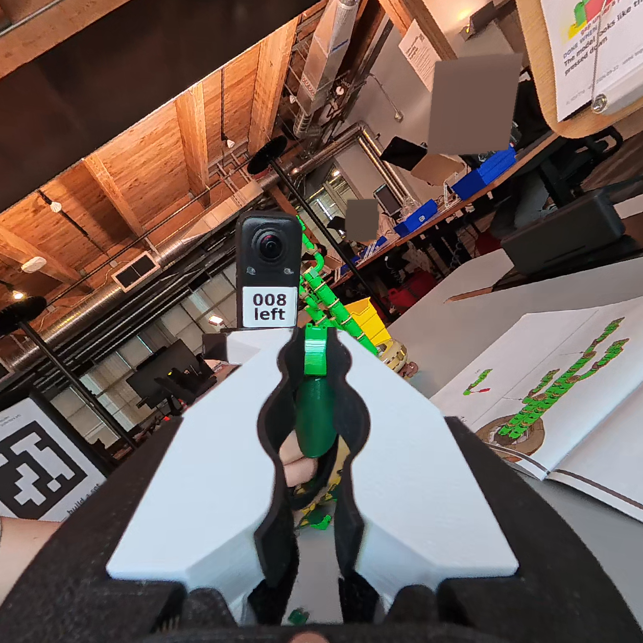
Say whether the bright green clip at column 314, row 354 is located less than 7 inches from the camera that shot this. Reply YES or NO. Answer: YES
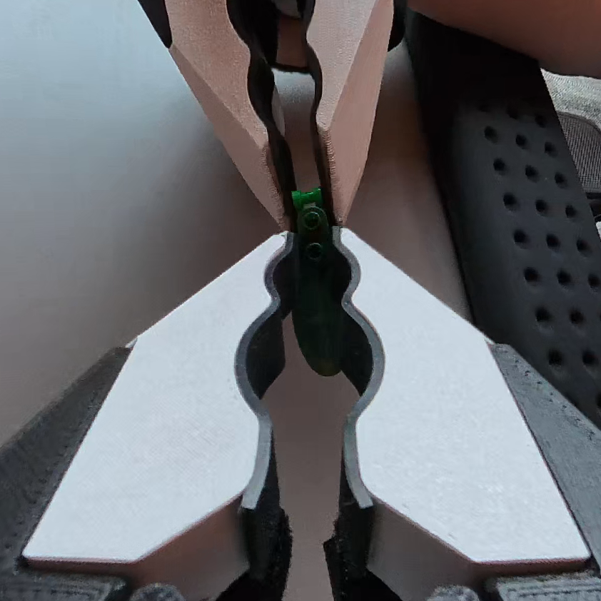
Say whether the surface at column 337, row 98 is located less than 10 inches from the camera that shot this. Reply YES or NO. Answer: YES
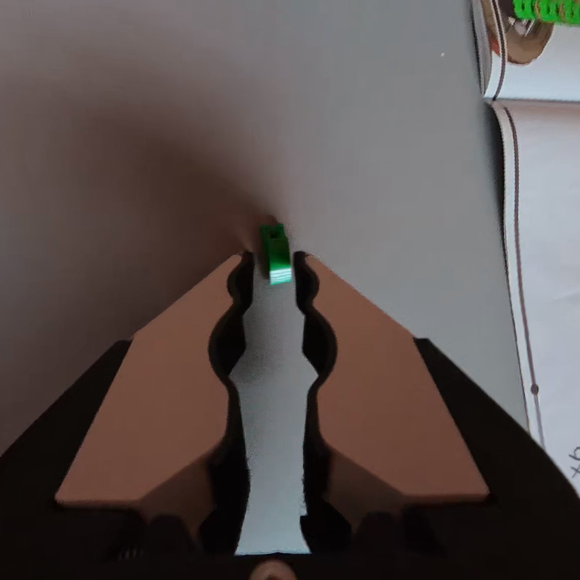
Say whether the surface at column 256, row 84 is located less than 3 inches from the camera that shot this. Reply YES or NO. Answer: NO
